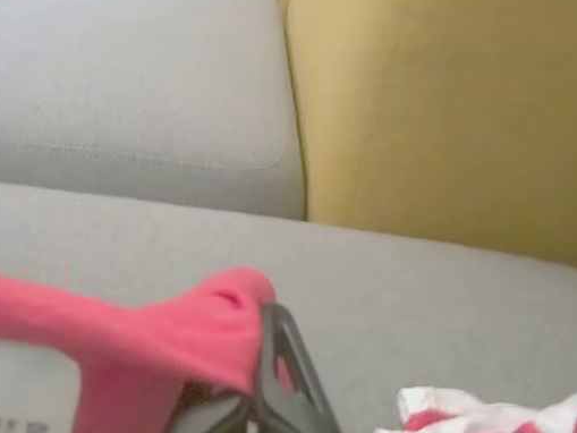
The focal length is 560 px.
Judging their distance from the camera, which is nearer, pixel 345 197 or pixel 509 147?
pixel 509 147

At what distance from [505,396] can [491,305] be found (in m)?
0.099

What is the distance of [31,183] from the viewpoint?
58.7 cm

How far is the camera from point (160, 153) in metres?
0.609

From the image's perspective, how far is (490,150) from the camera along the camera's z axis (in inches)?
21.21

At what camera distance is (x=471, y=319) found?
37.9cm

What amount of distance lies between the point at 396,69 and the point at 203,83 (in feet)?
1.031

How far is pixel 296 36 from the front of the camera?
3.441ft

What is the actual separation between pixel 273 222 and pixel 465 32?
22.4cm

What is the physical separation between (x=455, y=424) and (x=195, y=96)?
54.9cm

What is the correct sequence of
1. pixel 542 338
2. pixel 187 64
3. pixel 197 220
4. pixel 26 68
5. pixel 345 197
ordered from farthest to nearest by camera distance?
pixel 187 64, pixel 26 68, pixel 345 197, pixel 197 220, pixel 542 338

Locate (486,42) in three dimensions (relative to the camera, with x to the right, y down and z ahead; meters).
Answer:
(0.163, -0.143, 0.493)

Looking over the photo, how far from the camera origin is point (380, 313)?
1.188ft

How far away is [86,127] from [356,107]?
289 millimetres

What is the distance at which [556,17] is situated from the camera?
1.582 ft

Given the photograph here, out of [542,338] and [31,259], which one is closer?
[31,259]

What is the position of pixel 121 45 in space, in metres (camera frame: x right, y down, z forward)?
(-0.237, -0.240, 0.802)

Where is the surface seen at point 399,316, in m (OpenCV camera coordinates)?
(0.072, 0.066, 0.364)

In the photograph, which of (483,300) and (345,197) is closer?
(483,300)

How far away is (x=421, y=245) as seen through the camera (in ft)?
1.573

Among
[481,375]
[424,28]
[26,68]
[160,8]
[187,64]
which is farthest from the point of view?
[160,8]

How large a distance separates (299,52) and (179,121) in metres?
0.385

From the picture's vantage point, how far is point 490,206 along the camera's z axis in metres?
0.568
